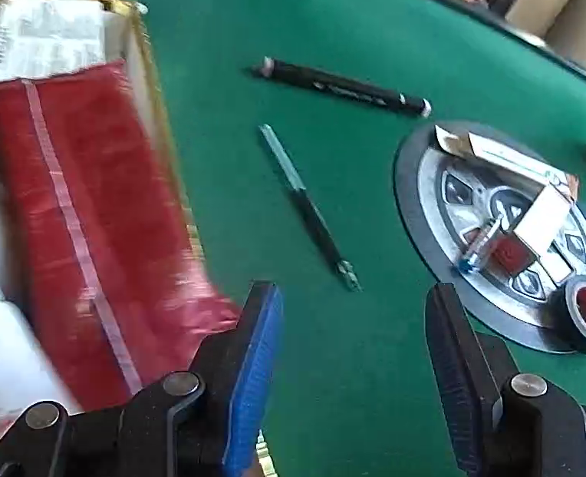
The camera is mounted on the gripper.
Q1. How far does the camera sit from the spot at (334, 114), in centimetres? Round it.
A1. 37cm

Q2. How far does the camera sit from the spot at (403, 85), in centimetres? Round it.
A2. 43cm

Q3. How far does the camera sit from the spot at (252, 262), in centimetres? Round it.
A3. 27cm

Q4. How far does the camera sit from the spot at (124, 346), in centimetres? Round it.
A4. 15cm

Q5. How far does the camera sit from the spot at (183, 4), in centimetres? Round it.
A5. 39cm

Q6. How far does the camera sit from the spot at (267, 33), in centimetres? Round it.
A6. 41cm

